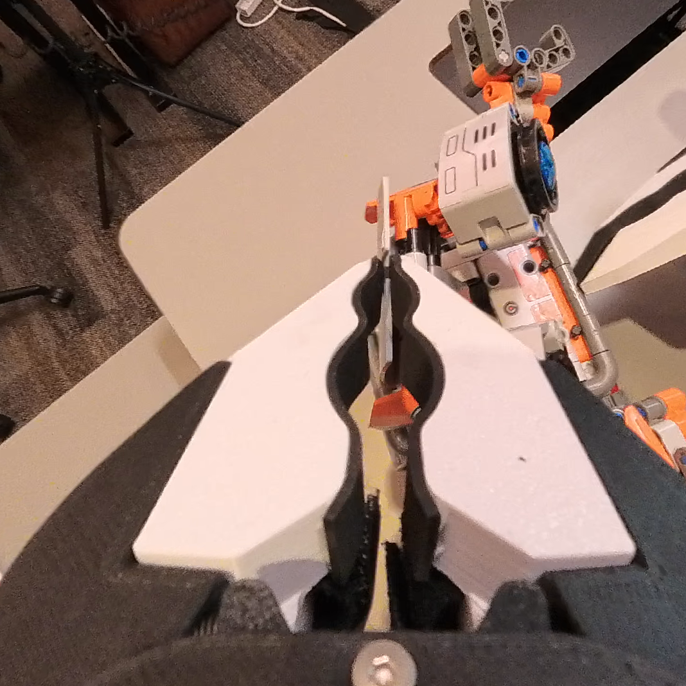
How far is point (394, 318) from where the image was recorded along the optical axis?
0.431 feet

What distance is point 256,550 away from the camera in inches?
2.63

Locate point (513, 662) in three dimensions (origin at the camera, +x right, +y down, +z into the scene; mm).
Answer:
(17, 31, 50)

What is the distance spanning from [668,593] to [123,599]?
0.205 ft

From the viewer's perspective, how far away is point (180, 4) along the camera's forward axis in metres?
1.612

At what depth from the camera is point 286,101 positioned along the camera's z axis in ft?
1.340

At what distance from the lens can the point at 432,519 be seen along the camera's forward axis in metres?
0.070

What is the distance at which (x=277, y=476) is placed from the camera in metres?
0.076

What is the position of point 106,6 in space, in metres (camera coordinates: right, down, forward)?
(-0.718, -1.048, 1.627)

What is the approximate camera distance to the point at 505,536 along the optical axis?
6.5 cm

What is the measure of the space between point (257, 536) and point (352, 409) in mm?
269

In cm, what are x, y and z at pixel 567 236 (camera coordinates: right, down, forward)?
(15.1, -7.1, 32.7)

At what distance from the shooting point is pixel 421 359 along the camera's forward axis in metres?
0.100

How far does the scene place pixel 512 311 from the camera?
0.538 feet
